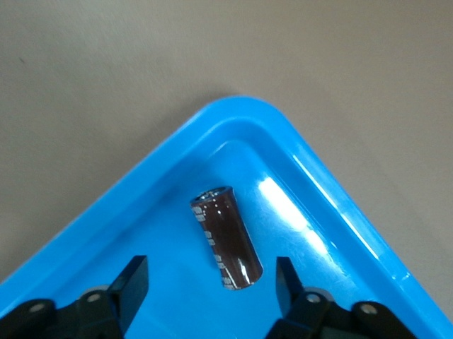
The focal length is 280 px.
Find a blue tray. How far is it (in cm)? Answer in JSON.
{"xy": [233, 119], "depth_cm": 15.9}
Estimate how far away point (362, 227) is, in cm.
17.0
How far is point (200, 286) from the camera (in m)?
0.20
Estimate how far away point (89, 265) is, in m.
0.18
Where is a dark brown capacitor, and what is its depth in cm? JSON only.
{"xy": [226, 236], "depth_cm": 16.6}
